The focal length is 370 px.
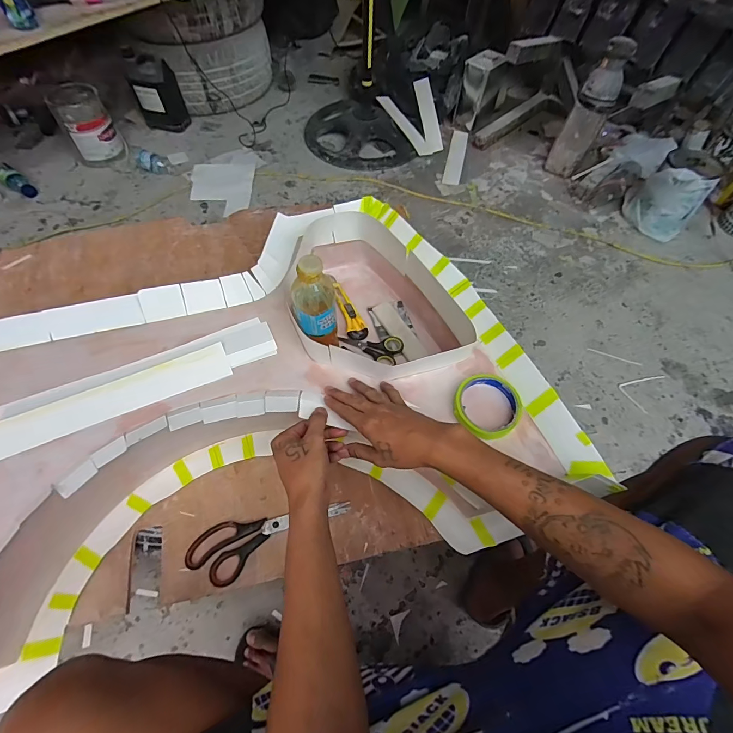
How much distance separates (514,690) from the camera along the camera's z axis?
34.2 centimetres

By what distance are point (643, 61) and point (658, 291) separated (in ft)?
2.95

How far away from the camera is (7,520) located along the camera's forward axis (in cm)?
44.0

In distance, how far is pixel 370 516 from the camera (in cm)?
57.6

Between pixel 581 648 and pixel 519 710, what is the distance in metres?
0.08

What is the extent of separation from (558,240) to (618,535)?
1182 millimetres

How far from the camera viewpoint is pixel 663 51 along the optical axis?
4.187 ft

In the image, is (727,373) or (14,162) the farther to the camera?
(14,162)

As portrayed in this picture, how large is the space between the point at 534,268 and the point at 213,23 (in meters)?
1.49

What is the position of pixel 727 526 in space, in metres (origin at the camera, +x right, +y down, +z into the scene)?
(0.357, 0.158, 0.369)

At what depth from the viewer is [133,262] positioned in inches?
32.76

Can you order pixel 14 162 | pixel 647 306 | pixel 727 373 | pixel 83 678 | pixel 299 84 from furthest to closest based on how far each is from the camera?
pixel 299 84 > pixel 14 162 > pixel 647 306 > pixel 727 373 > pixel 83 678

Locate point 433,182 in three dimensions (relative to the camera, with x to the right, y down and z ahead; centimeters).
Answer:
(25.3, -69.4, 140.7)

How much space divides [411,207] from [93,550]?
1.27m

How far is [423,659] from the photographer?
0.68 metres

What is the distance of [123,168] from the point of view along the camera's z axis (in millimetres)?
1412

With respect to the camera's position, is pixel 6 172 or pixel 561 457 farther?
pixel 6 172

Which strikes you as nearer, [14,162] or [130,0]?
[130,0]

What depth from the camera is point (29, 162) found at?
144.0cm

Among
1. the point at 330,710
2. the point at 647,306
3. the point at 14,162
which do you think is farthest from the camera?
the point at 14,162

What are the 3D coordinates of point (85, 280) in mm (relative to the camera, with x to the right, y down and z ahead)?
(-609, -187, 810)

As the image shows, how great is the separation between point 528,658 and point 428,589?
40.7 cm

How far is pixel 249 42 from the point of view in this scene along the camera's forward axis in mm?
1541
